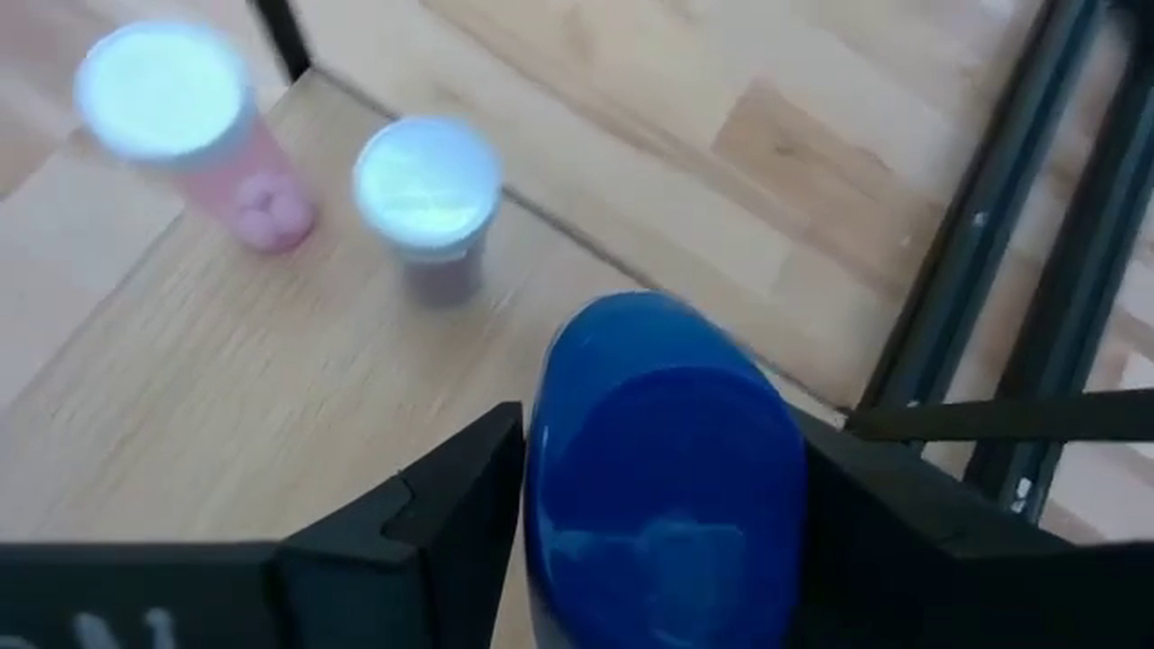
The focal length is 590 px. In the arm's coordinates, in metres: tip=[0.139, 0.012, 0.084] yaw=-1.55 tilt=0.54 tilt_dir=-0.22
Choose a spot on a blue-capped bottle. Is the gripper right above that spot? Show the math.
Blue-capped bottle: pixel (666, 473)
Where the gripper would land: (643, 427)
Offset right in the image ≈ -0.005 m, after correcting for the viewing angle (in raw pixels, the point is right of the landing spot)
Offset up in the image ≈ -0.005 m
Image right, in the arm's axes = (cos(yaw), sin(yaw)) = (cos(-1.55), sin(-1.55)) = (0.021, -1.000)
Image up, in the arm's axes = (-sin(yaw), cos(yaw)) = (1.000, 0.021)
Move = offset right × image right + offset up × image up = -0.005 × (0.021, -1.000) + (-0.005) × (1.000, 0.021) = (-0.005, 0.005) m
Target = tip + move = (0.139, 0.012) + (-0.005, 0.005) = (0.134, 0.017) m
Length of the move = √((-0.005)² + 0.005²) = 0.007 m
Lined up (within 0.02 m)? 0.007 < 0.02, so yes
